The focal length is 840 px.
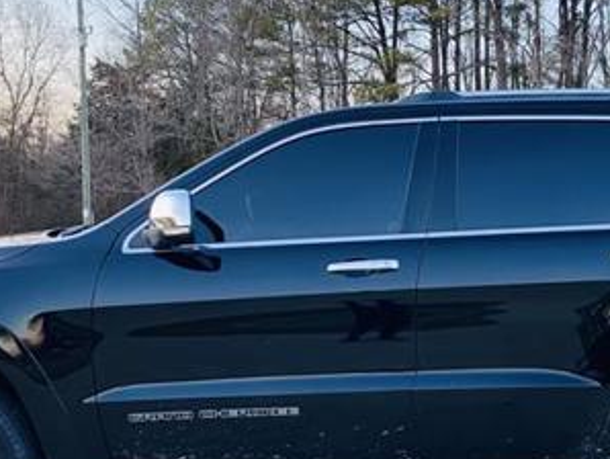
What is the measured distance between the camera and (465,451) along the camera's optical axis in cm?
324

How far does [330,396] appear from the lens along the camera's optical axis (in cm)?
324

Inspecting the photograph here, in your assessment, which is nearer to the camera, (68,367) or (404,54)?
(68,367)

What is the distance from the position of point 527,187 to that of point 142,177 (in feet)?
104

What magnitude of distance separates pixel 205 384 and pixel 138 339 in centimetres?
31

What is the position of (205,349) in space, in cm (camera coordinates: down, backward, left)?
(46, -329, 38)

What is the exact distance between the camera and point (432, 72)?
110ft

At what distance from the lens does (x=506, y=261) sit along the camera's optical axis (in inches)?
127

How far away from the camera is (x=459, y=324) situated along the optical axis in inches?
126

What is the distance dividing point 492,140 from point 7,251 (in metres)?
2.03

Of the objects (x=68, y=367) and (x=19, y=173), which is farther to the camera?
(x=19, y=173)

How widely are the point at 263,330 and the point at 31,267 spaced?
0.95 m

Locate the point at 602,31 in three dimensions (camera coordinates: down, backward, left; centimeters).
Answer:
(-773, -3253, -1165)

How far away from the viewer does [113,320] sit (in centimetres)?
332

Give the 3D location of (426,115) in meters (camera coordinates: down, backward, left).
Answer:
(-0.47, -3.49, -0.51)

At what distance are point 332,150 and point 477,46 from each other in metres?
30.6

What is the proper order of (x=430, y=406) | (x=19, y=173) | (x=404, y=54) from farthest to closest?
(x=19, y=173), (x=404, y=54), (x=430, y=406)

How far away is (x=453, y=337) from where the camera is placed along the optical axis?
321 cm

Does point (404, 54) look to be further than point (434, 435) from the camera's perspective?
Yes

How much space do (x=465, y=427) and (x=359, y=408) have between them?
424 mm

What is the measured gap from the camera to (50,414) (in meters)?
3.36

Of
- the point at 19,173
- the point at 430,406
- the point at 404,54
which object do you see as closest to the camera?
the point at 430,406

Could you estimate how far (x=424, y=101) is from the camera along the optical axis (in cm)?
353
